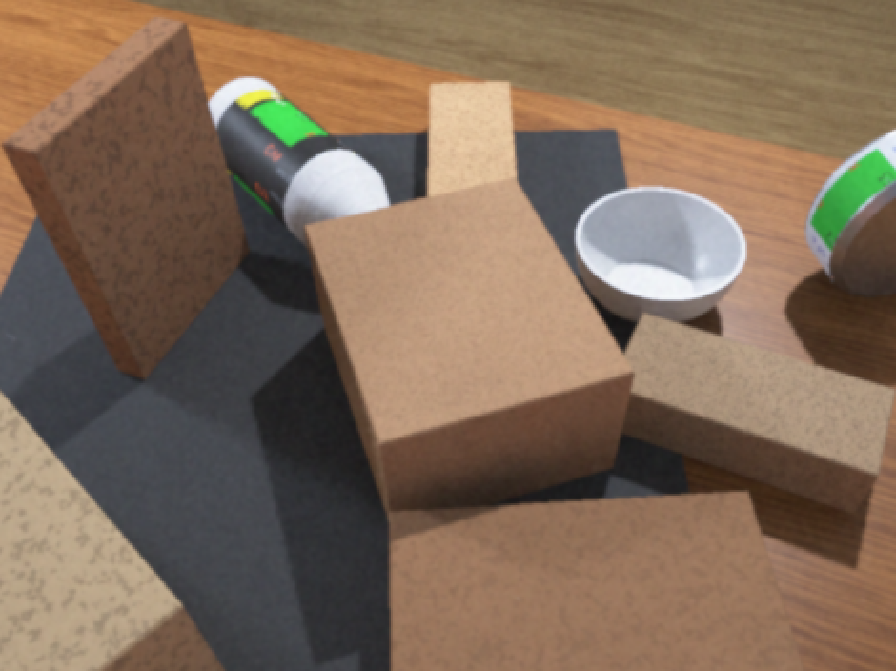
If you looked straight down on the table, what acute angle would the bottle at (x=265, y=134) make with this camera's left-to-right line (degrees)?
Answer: 51 deg
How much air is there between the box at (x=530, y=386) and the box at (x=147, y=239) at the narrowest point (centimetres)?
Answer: 6.6 cm
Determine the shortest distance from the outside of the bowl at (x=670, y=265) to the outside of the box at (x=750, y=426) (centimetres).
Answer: 0.4 cm
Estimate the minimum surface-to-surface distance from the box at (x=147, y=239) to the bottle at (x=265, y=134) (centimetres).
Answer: 1.6 cm
